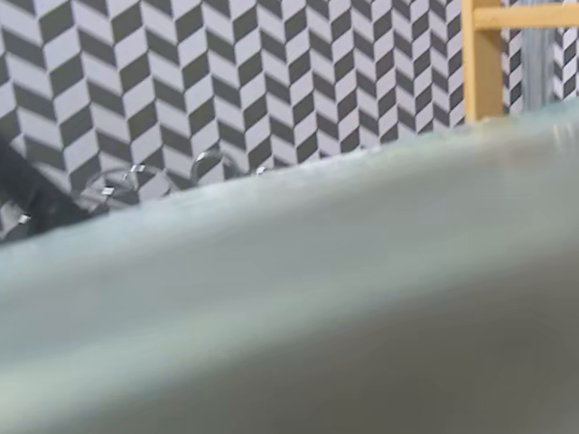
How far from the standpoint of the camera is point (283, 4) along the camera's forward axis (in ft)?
2.15

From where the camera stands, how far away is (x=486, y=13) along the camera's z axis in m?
0.28

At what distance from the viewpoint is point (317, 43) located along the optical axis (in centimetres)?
67.8

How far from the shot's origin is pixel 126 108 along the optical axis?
62.4 cm

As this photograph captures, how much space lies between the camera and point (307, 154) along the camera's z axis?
70.2cm

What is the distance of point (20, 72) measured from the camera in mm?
596

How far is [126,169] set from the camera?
634mm

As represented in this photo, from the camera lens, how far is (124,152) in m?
0.63
